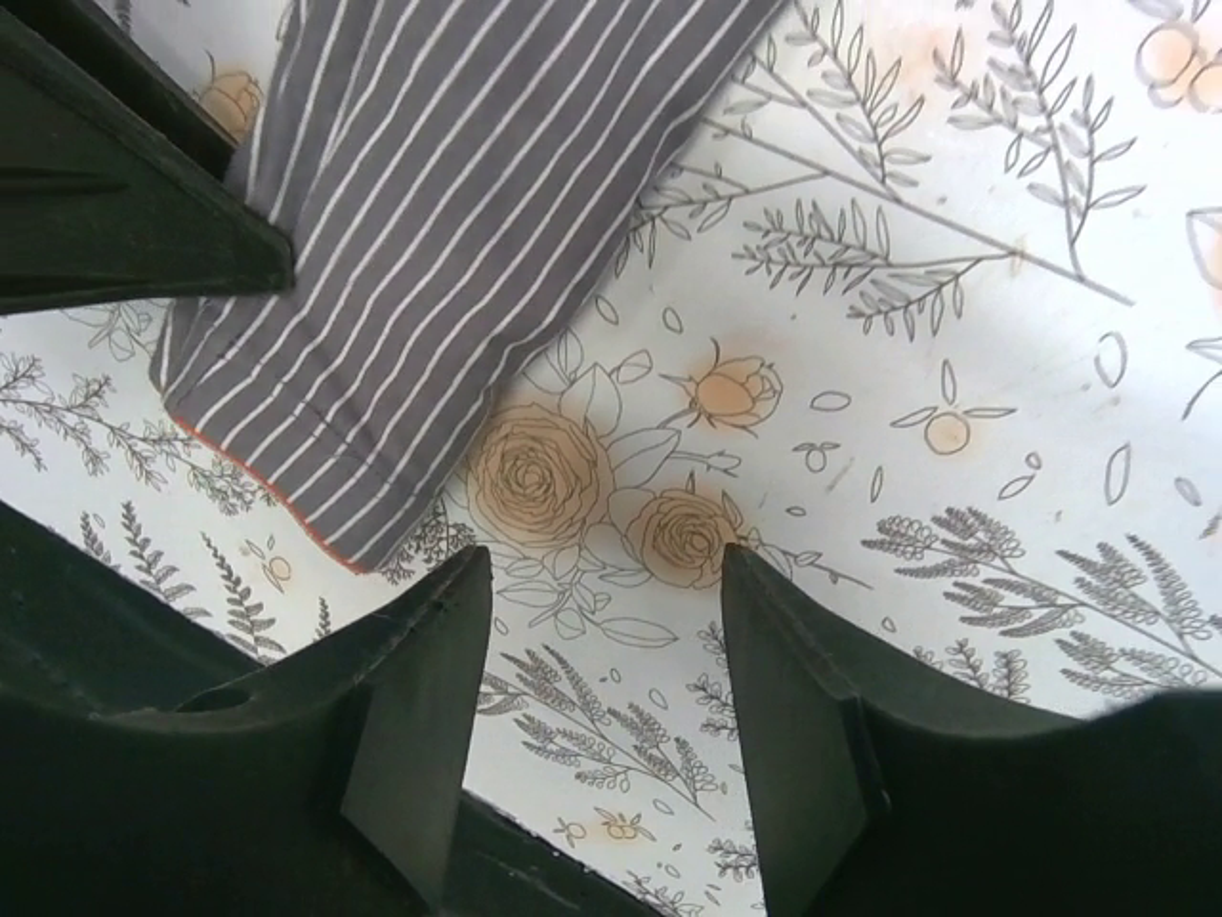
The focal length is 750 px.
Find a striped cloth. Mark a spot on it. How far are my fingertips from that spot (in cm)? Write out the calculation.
Where the fingertips would meet: pixel (604, 563), depth ≈ 14.9 cm
Striped cloth: pixel (451, 153), depth ≈ 15.9 cm
Forward = object depth − fingertip depth = 15.9 − 14.9 = 1.0 cm
Right of the fingertips ≈ -3.3 cm
Down from the fingertips ≈ -8.6 cm
Distance = √(forward² + right² + down²) = √(1.0² + (-3.3)² + (-8.6)²) = 9.3 cm
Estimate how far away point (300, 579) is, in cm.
22.4
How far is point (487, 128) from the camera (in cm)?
15.7
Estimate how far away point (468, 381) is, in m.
0.18
